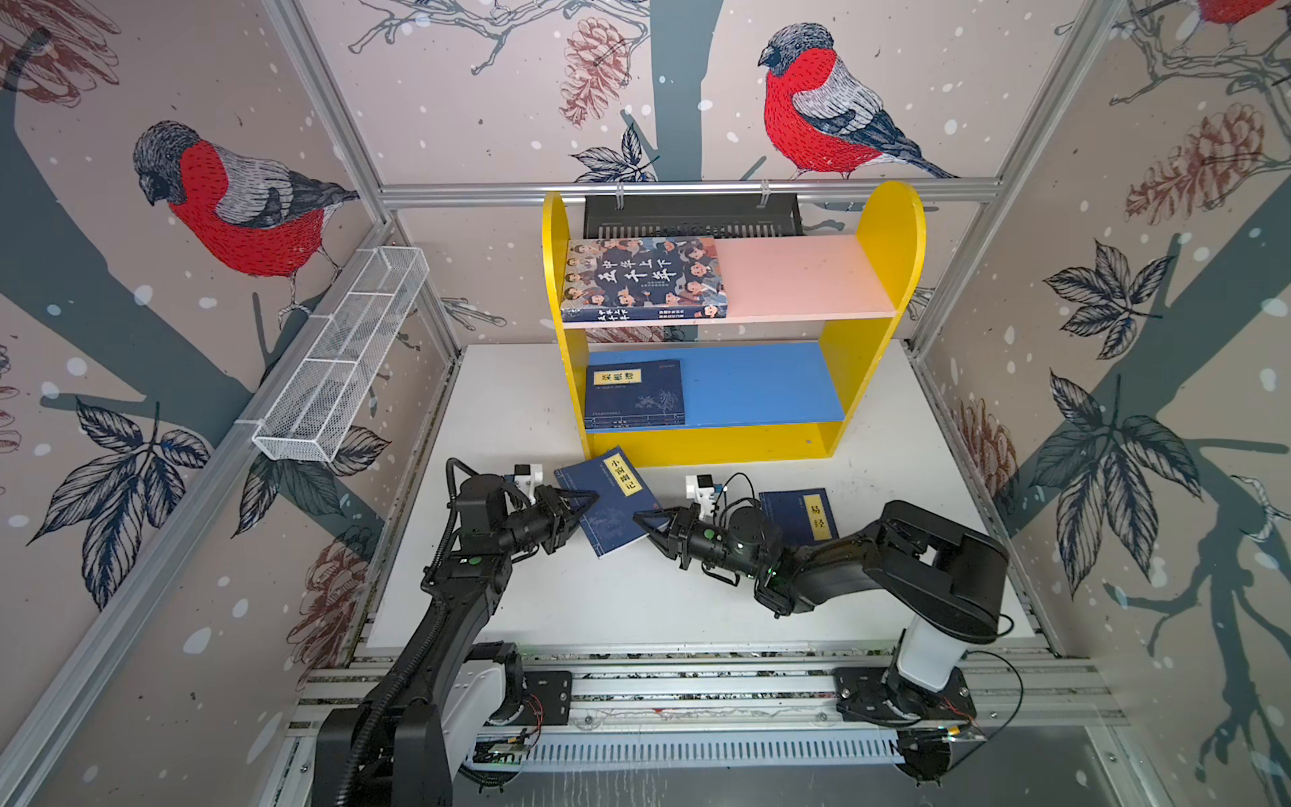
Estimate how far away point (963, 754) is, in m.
0.696
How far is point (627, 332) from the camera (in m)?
1.250
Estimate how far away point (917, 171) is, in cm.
93.6
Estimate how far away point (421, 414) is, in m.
1.151
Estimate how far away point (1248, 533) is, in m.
0.552
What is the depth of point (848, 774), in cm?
68.7
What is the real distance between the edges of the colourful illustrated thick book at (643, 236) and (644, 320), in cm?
17.2
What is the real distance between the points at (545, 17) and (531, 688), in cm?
104.0
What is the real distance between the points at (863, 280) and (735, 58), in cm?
42.6
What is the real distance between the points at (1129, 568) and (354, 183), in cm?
140.3
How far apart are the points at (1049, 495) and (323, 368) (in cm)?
122.1
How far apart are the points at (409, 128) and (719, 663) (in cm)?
107.0
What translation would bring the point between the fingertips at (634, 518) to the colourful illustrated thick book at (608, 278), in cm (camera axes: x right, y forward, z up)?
-3.5, -5.8, 37.0
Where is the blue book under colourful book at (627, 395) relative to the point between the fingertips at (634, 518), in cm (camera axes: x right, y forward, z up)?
-2.2, 14.8, 19.6
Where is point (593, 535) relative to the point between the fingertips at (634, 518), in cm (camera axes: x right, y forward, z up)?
-6.2, -2.8, -1.8
